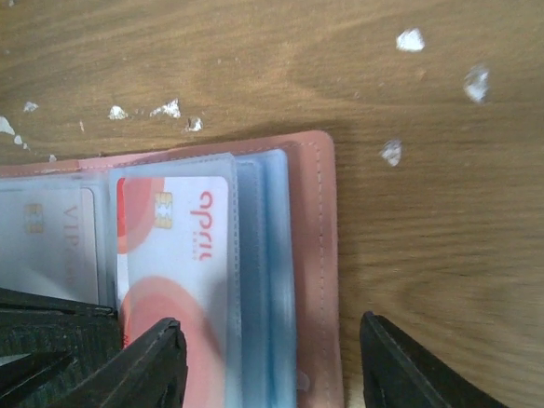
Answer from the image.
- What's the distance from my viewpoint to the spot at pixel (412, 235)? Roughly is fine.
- 10 cm
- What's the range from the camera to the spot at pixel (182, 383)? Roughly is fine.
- 10 cm
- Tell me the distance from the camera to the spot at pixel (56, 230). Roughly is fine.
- 14 cm
